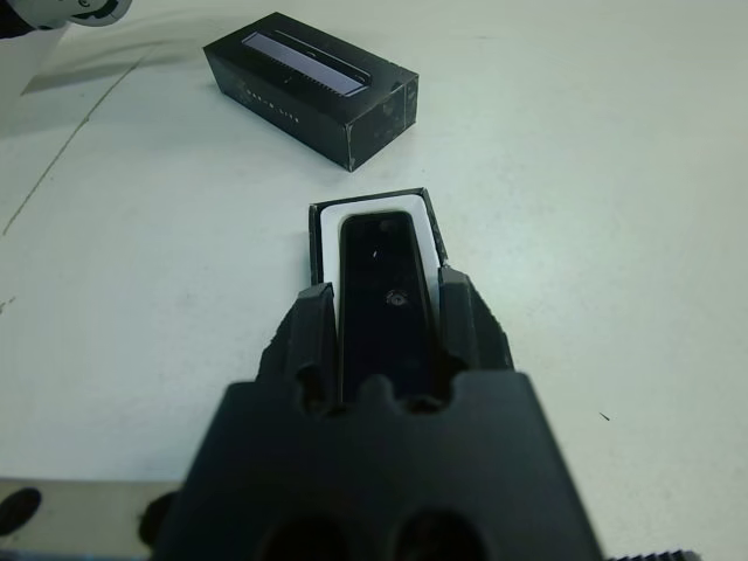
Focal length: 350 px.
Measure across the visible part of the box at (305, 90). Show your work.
Actual size ≈ 5.4 cm
Endpoints: (282, 128), (337, 39)
Size in the image = √((337 − 282)² + (128 − 39)²) = 105 px
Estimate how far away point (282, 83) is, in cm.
16.5
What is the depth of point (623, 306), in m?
0.131
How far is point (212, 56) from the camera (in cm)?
18.4
